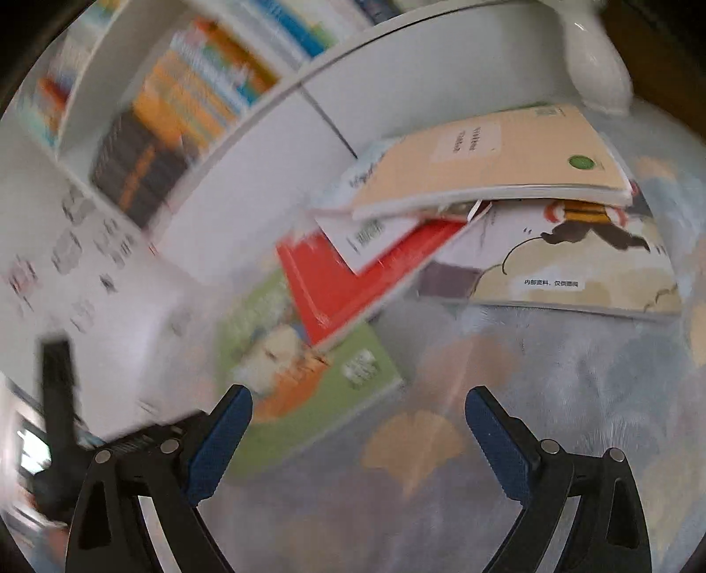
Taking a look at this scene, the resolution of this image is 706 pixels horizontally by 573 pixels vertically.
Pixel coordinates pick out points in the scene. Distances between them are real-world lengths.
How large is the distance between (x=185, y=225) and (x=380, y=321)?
0.498m

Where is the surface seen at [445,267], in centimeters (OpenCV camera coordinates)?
(5.7, -2.7, 16.4)

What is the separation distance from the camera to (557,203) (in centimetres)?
13.3

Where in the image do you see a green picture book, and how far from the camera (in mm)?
[309, 375], 183 mm

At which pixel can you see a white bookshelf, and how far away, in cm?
[239, 158], 36.2 cm

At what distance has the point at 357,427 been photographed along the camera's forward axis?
143mm

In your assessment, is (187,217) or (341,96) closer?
(341,96)

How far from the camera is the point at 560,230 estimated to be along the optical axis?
123mm

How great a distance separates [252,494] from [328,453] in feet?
0.251

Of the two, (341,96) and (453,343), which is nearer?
(453,343)

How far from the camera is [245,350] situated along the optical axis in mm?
251

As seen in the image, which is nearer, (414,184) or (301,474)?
(301,474)

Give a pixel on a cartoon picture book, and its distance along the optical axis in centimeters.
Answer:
[574, 265], 10.9 centimeters

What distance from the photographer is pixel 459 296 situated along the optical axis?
0.485 ft

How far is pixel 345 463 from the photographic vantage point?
5.27 inches

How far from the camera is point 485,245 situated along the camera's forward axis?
15.1 cm

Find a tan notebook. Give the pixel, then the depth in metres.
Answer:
(490, 159), 0.167 metres

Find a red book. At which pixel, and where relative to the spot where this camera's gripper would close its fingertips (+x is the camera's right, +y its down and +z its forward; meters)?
(349, 282), offset (-0.006, -0.058, 0.075)

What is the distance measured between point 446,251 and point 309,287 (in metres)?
0.120

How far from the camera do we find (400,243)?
0.197 m

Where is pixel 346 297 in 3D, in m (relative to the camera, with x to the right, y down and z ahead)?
(-0.007, -0.010, 0.199)

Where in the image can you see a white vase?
[596, 66]

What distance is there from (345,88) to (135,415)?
0.703 metres
